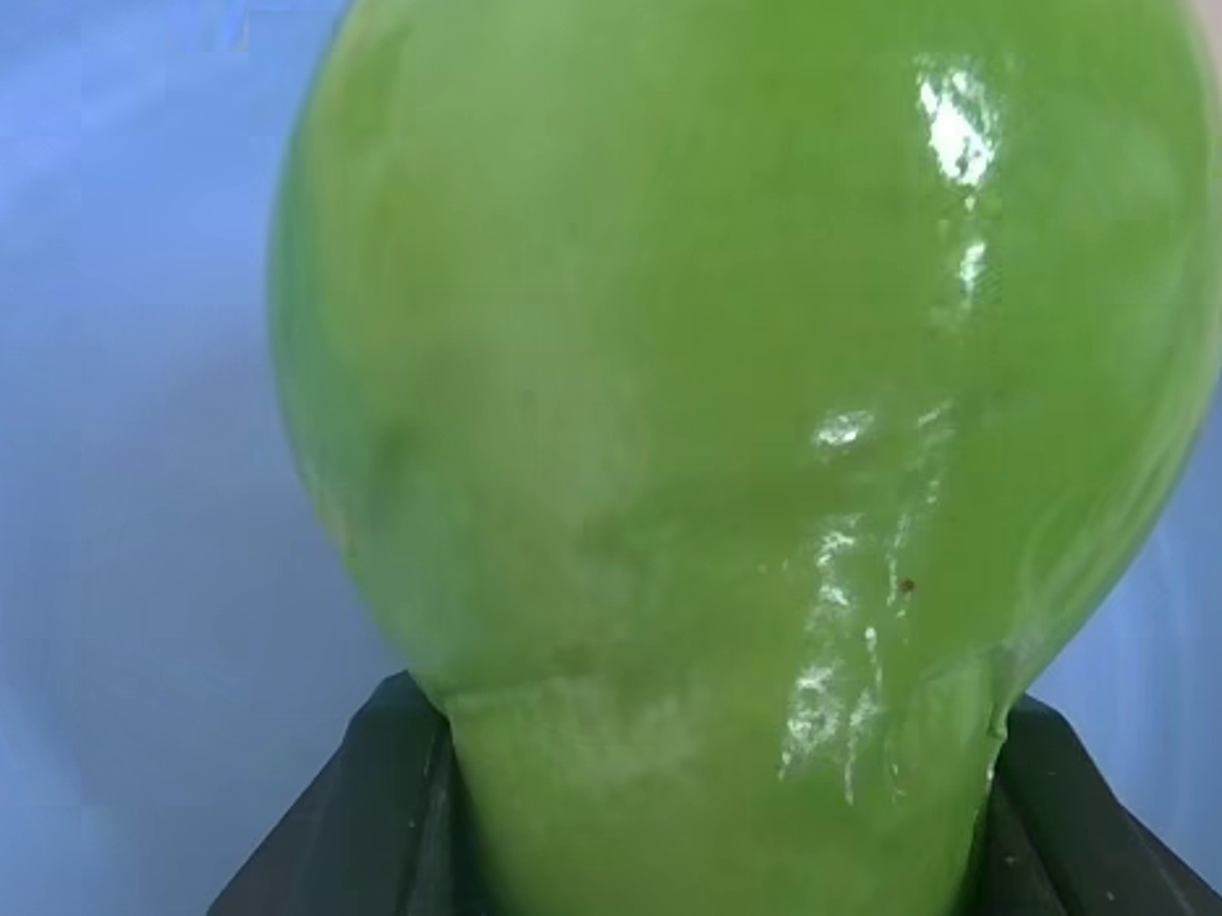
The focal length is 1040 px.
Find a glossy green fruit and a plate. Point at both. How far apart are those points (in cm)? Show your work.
Glossy green fruit: pixel (749, 323), depth: about 5.9 cm
Plate: pixel (64, 637), depth: about 10.7 cm
Difference across the image: about 6.6 cm
Depth difference = 10.7 - 5.9 = 4.8 cm
Total distance = sqrt(difference across the image^2 + depth difference^2) = sqrt(6.6^2 + 4.8^2) = 8.2 cm
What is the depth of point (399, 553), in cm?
7.0
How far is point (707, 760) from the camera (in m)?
0.064
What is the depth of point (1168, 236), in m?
0.064
